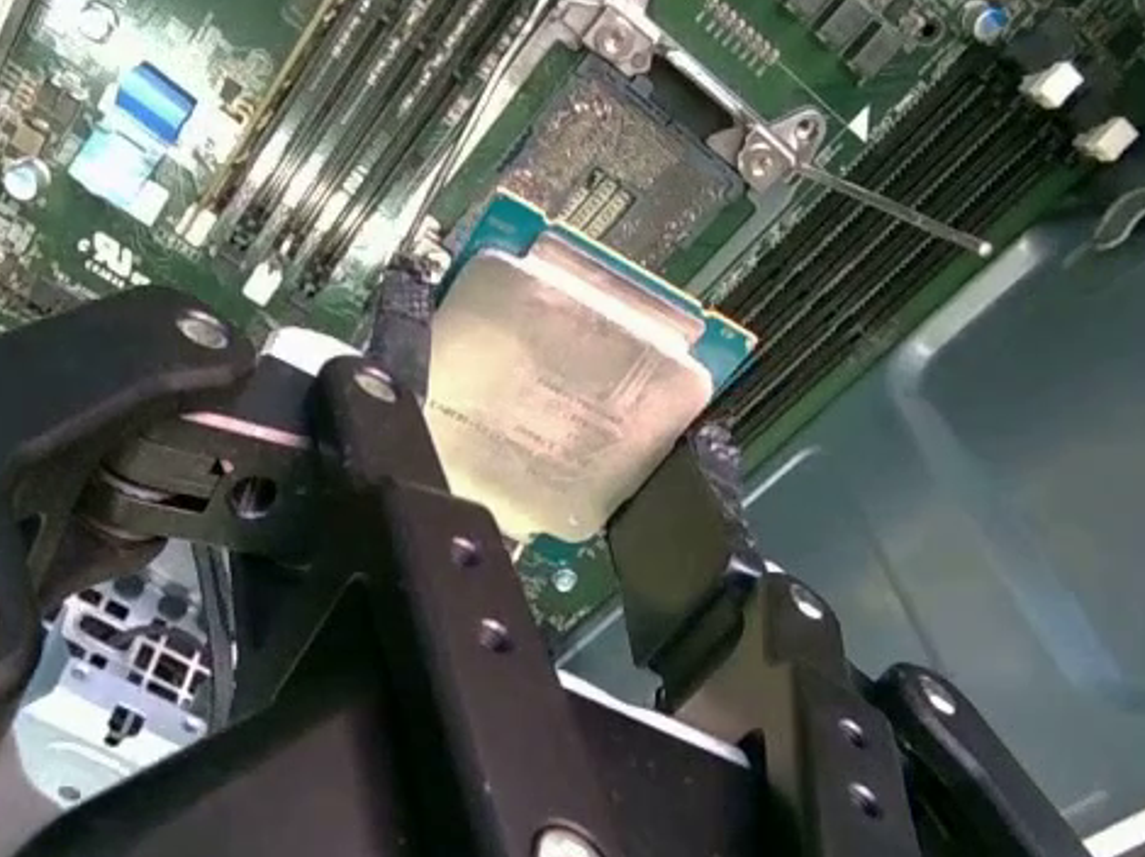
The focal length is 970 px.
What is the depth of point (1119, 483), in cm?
18.8
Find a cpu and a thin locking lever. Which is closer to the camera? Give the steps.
Cpu: at (568, 388), depth ~ 14.3 cm
Thin locking lever: at (885, 203), depth ~ 23.9 cm
Comparison: 14.3 < 23.9
Answer: cpu
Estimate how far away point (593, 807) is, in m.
0.067
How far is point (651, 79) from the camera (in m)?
0.225
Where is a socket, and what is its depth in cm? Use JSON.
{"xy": [629, 135], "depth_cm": 23.3}
